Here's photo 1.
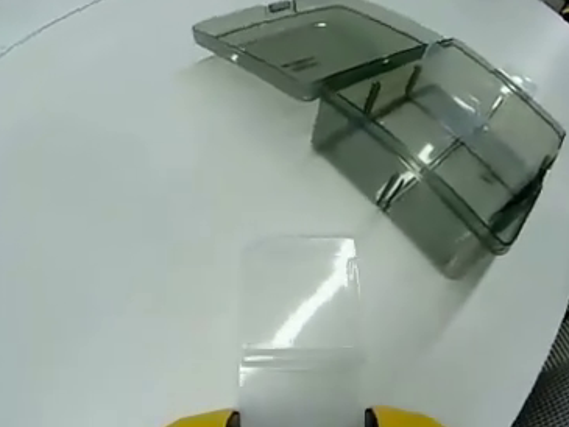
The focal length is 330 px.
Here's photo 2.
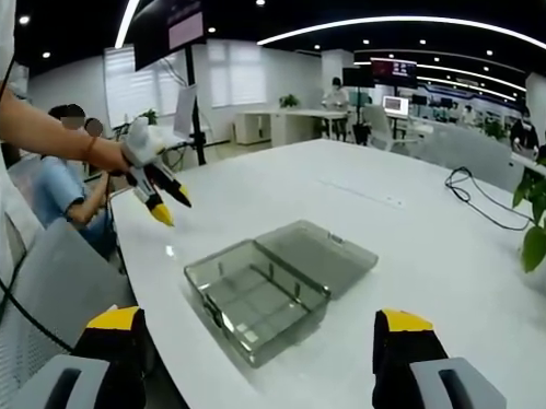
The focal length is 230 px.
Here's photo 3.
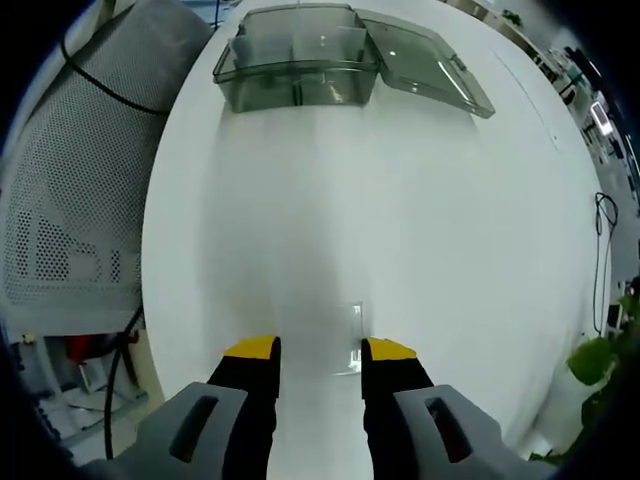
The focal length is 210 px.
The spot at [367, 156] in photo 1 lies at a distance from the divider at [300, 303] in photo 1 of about 8 cm.
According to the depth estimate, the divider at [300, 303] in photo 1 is 14 cm from the camera.
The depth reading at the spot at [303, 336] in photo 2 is 24 cm.
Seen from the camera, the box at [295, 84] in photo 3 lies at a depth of 11 cm.
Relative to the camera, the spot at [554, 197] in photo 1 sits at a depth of 20 cm.
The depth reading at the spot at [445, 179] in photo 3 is 13 cm.
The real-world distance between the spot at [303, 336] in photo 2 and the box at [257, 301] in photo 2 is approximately 8 cm.
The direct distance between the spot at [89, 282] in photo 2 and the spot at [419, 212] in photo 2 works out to 66 cm.
